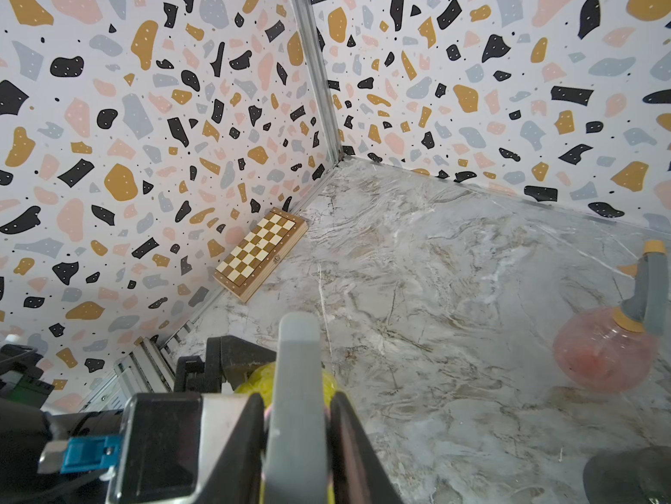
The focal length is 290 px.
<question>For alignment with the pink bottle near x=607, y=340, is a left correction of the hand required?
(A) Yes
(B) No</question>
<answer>B</answer>
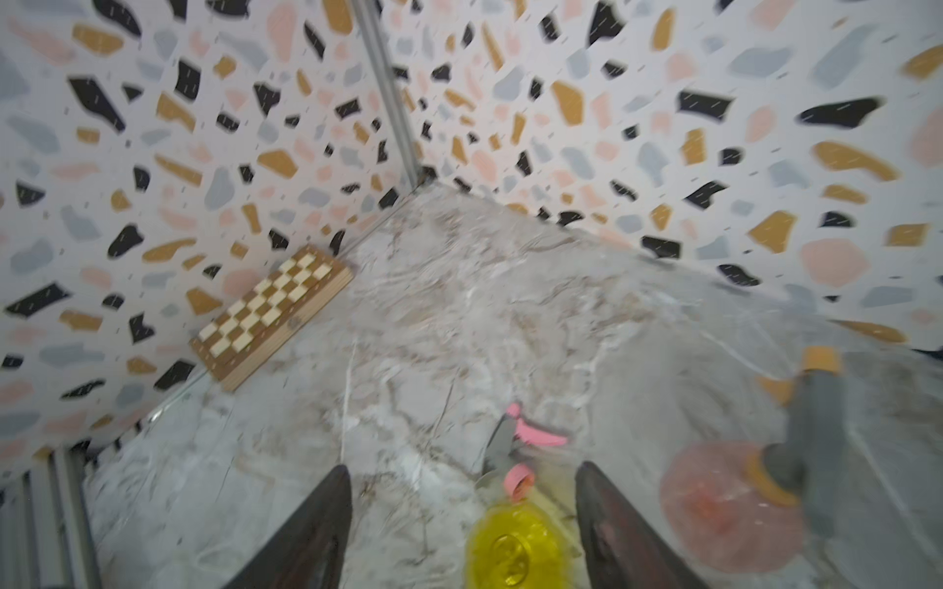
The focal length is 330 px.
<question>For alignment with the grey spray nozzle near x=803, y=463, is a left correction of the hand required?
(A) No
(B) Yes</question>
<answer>A</answer>
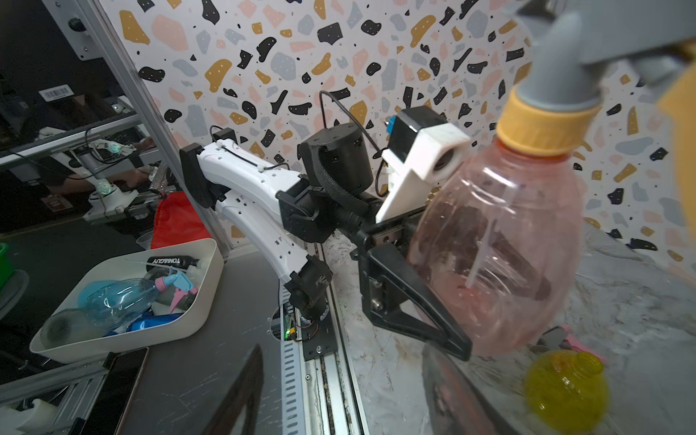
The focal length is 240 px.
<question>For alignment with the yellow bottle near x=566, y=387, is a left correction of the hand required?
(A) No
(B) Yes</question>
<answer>A</answer>
